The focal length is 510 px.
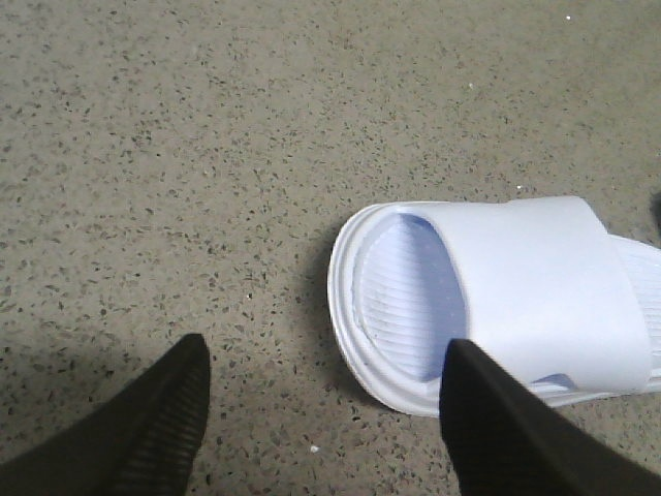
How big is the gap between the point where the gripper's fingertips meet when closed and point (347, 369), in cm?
9.8

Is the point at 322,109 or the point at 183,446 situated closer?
the point at 183,446

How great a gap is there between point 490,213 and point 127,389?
0.583ft

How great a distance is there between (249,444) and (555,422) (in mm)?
127

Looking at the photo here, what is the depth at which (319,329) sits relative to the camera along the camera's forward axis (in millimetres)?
214

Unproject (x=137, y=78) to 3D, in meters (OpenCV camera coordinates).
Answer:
(-0.090, -0.069, 0.238)

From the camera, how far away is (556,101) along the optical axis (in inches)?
15.19

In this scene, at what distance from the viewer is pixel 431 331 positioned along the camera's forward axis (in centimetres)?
20.8

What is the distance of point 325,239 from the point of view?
23.8 centimetres

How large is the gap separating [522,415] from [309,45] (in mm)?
261

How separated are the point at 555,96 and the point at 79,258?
349 mm

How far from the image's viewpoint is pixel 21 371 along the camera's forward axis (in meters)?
0.16

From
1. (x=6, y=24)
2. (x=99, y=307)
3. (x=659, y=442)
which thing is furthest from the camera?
(x=659, y=442)

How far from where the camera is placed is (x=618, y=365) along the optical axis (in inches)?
8.15

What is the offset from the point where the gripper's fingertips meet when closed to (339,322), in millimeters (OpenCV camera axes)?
(3, 2, 71)

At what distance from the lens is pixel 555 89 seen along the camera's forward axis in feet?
1.29

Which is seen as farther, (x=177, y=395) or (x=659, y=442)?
(x=659, y=442)

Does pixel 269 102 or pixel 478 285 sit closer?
pixel 478 285

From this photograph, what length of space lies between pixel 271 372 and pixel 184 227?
6.9 cm

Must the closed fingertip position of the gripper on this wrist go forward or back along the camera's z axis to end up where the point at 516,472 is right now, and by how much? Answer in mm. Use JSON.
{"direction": "back", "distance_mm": 38}

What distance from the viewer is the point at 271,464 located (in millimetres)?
181

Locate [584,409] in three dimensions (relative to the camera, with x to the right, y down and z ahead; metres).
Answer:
(0.124, 0.089, 0.252)

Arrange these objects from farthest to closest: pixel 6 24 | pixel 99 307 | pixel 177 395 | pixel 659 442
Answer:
pixel 659 442
pixel 6 24
pixel 99 307
pixel 177 395

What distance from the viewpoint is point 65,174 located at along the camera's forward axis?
0.660 feet

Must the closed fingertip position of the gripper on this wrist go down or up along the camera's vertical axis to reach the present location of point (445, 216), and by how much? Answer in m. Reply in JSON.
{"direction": "up", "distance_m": 0.038}

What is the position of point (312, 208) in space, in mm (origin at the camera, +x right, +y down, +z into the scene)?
(-9, -9, 243)

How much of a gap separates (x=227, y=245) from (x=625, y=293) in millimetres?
167
